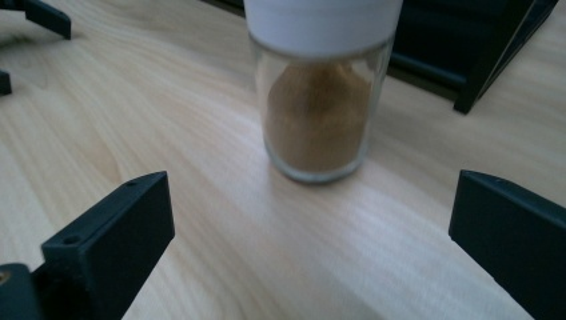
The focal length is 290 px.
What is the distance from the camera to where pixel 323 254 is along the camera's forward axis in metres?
0.142

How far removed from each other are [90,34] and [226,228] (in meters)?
0.293

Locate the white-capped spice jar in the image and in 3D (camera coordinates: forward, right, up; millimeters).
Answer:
(319,94), at (130, 17, 29)

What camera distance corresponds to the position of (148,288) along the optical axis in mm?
135

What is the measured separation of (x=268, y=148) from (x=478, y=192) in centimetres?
11.6

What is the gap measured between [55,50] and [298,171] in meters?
0.292

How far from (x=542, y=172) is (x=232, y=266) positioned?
0.182 m

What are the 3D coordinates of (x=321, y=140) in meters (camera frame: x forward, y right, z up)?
(0.150, 0.020, 0.010)

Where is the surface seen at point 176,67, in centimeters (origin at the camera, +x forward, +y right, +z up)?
(25.9, -9.5, 8.3)

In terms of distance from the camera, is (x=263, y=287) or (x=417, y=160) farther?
(x=417, y=160)

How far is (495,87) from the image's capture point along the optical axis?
220 mm

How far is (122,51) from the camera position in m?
0.282

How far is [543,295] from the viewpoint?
63 mm

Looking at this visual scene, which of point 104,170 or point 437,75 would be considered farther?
point 437,75

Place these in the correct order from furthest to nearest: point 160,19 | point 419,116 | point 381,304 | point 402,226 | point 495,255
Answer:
point 160,19, point 419,116, point 402,226, point 381,304, point 495,255

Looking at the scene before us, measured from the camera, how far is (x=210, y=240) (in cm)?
15.0

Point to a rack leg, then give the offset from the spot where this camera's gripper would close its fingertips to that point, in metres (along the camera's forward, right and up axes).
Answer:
[493, 56], offset (0.068, 0.123, 0.071)

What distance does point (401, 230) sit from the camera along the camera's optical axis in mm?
149

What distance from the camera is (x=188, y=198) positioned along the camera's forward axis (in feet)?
0.549
